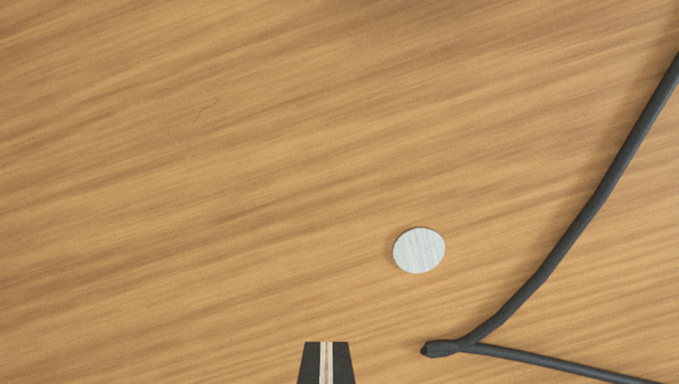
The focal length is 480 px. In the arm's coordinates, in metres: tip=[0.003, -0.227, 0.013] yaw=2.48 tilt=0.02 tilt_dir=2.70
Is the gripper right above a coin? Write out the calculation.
Coin: pixel (418, 250)
Going straight down, the gripper lands at: (324, 286)
Error right in the picture ≈ 0.038 m
Error up in the picture ≈ 0.018 m
Picture right, in the arm's axes = (cos(yaw), sin(yaw)) = (cos(2.48), sin(2.48)) = (-0.789, 0.614)
Picture up, in the arm's axes = (-sin(yaw), cos(yaw)) = (-0.614, -0.789)
Move = error right × picture right + error up × picture up = 0.038 × (-0.789, 0.614) + 0.018 × (-0.614, -0.789) = (-0.041, 0.009) m
New position = tip + move = (0.003, -0.227) + (-0.041, 0.009) = (-0.038, -0.218) m
Distance to move = √((-0.041)² + 0.009²) = 0.042 m
Lined up (within 0.02 m)? 0.042 ≥ 0.02, so no
